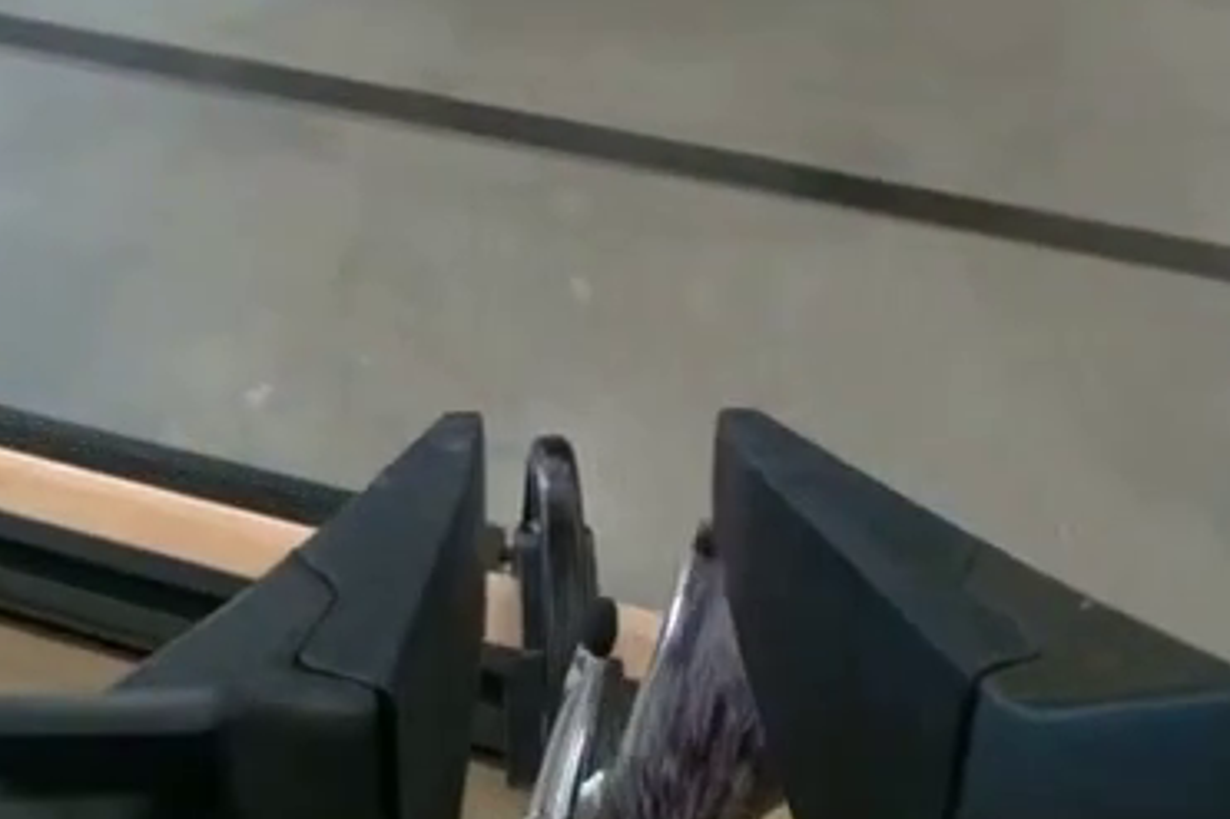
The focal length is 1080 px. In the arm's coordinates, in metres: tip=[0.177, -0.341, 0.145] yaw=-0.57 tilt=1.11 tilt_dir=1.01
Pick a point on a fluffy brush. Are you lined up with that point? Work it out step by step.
Fluffy brush: at (691, 794)
Going straight down, the gripper lands at: (603, 622)
Error right in the picture ≈ 0.007 m
Error up in the picture ≈ -0.024 m
Picture right, in the arm's axes = (cos(yaw), sin(yaw)) = (cos(-0.57), sin(-0.57)) = (0.842, -0.540)
Picture up, in the arm's axes = (-sin(yaw), cos(yaw)) = (0.540, 0.842)
Move = error right · picture right + error up · picture up = 0.007 · (0.842, -0.540) + (-0.024) · (0.540, 0.842) = (-0.007, -0.024) m
Goal = tip + move = (0.177, -0.341) + (-0.007, -0.024) = (0.170, -0.365) m
Distance to move = √((-0.007)² + (-0.024)²) = 0.025 m
Lined up (within 0.02 m)? 0.025 ≥ 0.02, so no
